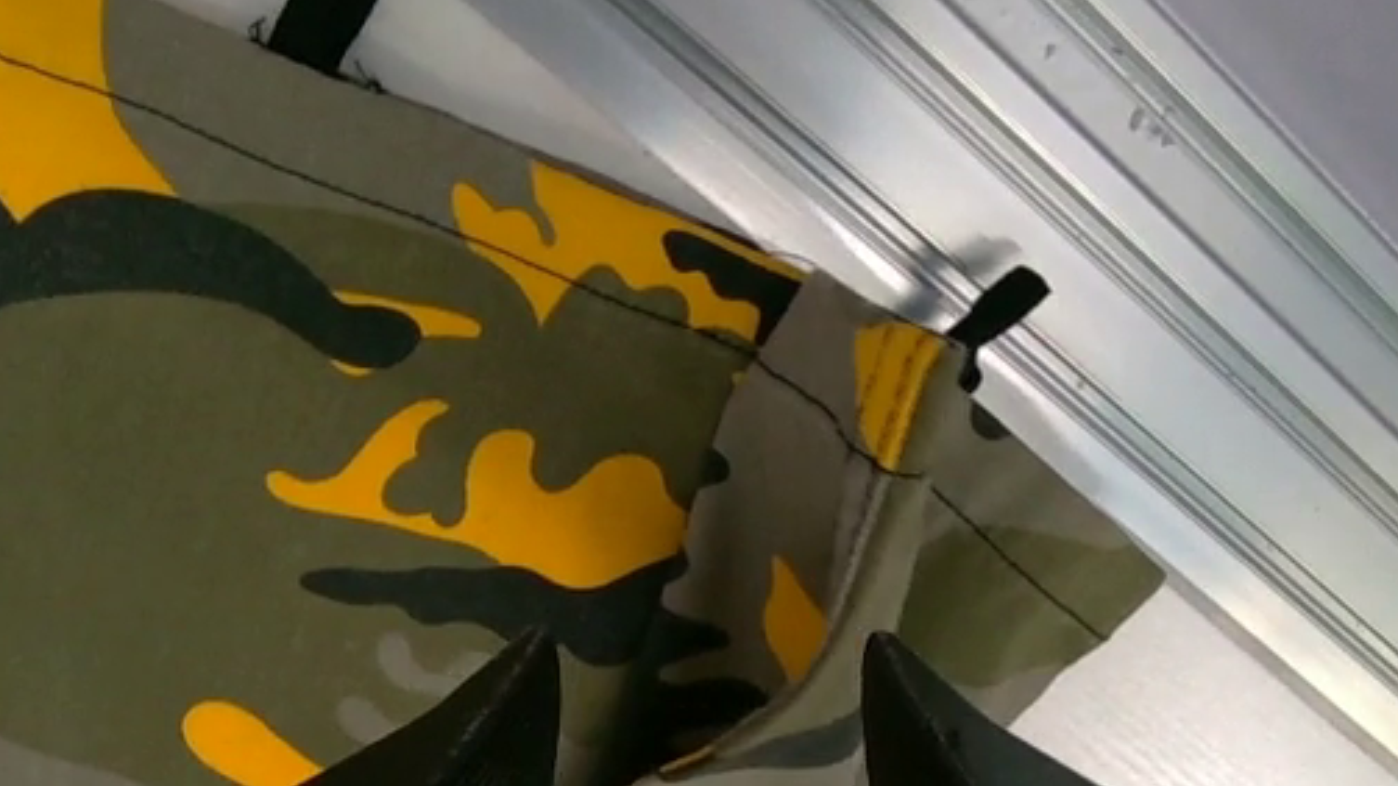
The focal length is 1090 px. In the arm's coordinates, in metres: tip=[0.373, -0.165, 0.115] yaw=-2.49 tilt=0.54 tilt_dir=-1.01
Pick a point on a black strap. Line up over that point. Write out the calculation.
Black strap: pixel (327, 9)
Where the gripper would land: (689, 462)
Gap right in the picture ≈ -0.068 m
Gap up in the picture ≈ 0.089 m
Picture right, in the arm's axes = (cos(yaw), sin(yaw)) = (cos(-2.49), sin(-2.49)) = (-0.795, -0.606)
Picture up, in the arm's axes = (-sin(yaw), cos(yaw)) = (0.606, -0.795)
Move = gap right · picture right + gap up · picture up = -0.068 · (-0.795, -0.606) + 0.089 · (0.606, -0.795) = (0.108, -0.030) m
Target = tip + move = (0.373, -0.165) + (0.108, -0.030) = (0.481, -0.195) m
Length of the move = √(0.108² + (-0.030)²) = 0.112 m
Lined up already (within 0.02 m)? 0.112 ≥ 0.02, so no
